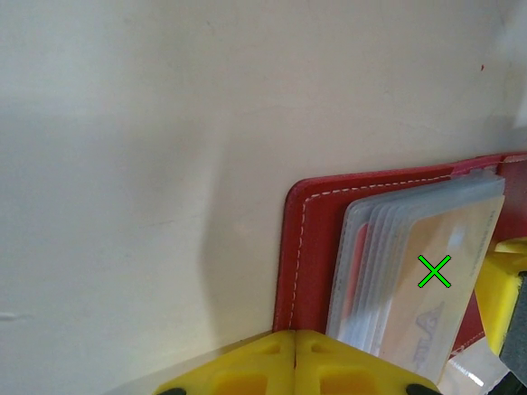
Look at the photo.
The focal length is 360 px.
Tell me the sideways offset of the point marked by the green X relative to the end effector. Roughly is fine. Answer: 4 centimetres to the right
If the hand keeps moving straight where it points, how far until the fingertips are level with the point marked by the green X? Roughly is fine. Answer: 2 centimetres
